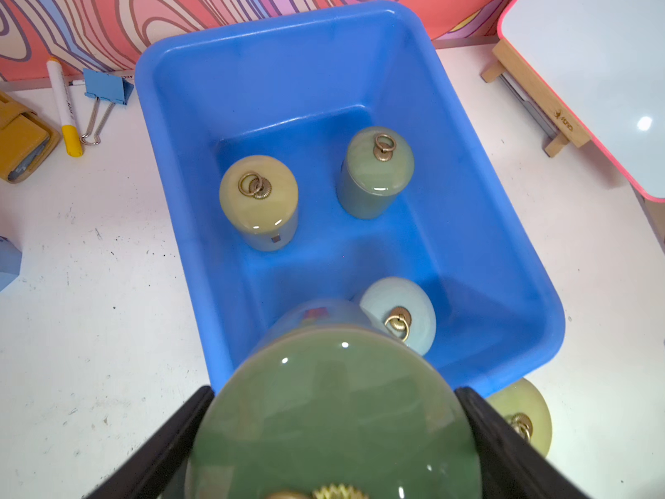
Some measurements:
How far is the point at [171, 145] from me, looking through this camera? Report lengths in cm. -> about 24.9 centimetres
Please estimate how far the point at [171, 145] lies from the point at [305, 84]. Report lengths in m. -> about 0.195 metres
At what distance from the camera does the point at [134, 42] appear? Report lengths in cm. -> about 38.5 centimetres
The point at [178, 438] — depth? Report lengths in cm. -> about 7.6 centimetres
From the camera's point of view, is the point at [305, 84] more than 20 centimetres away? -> yes
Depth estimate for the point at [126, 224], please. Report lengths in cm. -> about 34.8 centimetres
